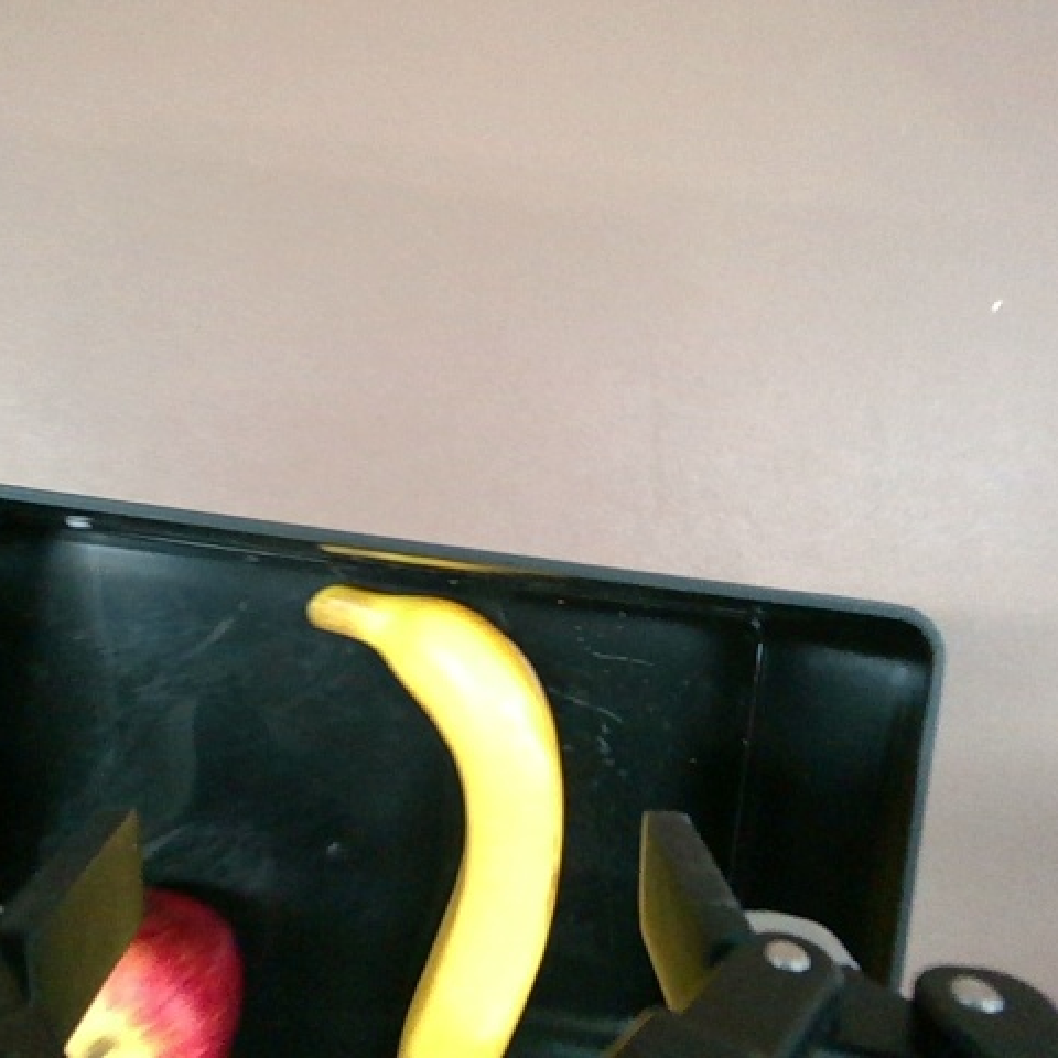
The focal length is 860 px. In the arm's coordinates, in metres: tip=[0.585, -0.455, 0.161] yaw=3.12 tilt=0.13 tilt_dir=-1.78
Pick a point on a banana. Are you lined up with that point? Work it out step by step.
Banana: pixel (466, 673)
Where the gripper would land: (409, 721)
Gap right in the image ~ 0.020 m
Gap up in the image ~ 0.021 m
Image right, in the arm's axes = (cos(yaw), sin(yaw)) = (cos(3.12), sin(3.12)) = (-1.000, 0.022)
Image up, in the arm's axes = (-sin(yaw), cos(yaw)) = (-0.022, -1.000)
Move = gap right * image right + gap up * image up = 0.020 * (-1.000, 0.022) + 0.021 * (-0.022, -1.000) = (-0.020, -0.021) m
New position = tip + move = (0.585, -0.455) + (-0.020, -0.021) = (0.565, -0.476) m
Distance to move = sqrt((-0.020)**2 + (-0.021)**2) = 0.029 m
Lined up (within 0.02 m)? 0.029 >= 0.02, so no
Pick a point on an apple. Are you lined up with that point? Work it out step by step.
Apple: pixel (170, 997)
Where the gripper would land: (409, 721)
Gap right in the image ~ -0.074 m
Gap up in the image ~ -0.075 m
Image right, in the arm's axes = (cos(yaw), sin(yaw)) = (cos(3.12), sin(3.12)) = (-1.000, 0.022)
Image up, in the arm's axes = (-sin(yaw), cos(yaw)) = (-0.022, -1.000)
Move = gap right * image right + gap up * image up = -0.074 * (-1.000, 0.022) + (-0.075) * (-0.022, -1.000) = (0.076, 0.073) m
New position = tip + move = (0.585, -0.455) + (0.076, 0.073) = (0.661, -0.382) m
Distance to move = sqrt(0.076**2 + 0.073**2) = 0.105 m
Lined up (within 0.02 m)? 0.105 >= 0.02, so no
